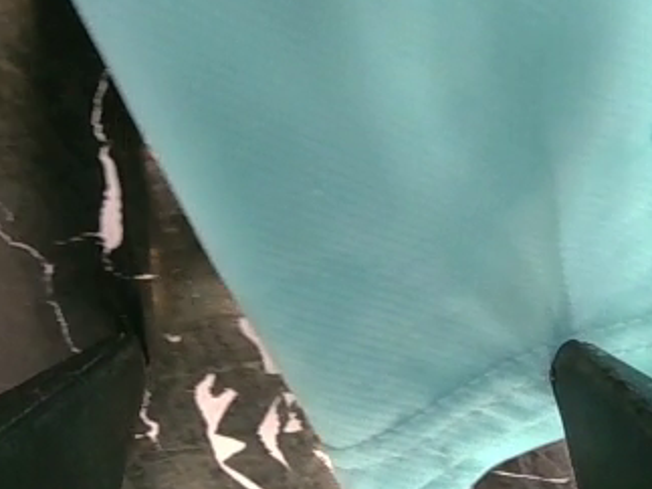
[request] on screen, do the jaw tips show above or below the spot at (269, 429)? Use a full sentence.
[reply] The jaw tips appear above the spot at (269, 429) in the photo.
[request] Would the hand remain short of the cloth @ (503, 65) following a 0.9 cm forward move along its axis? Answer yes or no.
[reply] yes
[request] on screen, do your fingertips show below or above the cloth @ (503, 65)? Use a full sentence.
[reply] In the picture, the fingertips are below the cloth @ (503, 65).
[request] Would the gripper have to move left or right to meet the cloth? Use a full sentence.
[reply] To line up with the cloth, the gripper must shift right.
